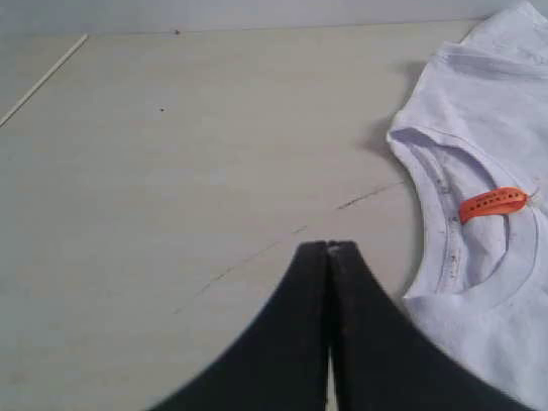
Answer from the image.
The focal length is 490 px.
1. if the orange tag stays where it is, does the gripper have to go left to line up with it? Return JSON.
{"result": false}
2. Out of reach or not: with a 20 inches straight-line reach from the fingertips, is the T-shirt at [530, 295] out of reach? Return JSON.
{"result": false}
3. Relative to the T-shirt at [530, 295], is the orange tag up or down in the image? Return JSON.
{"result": "up"}
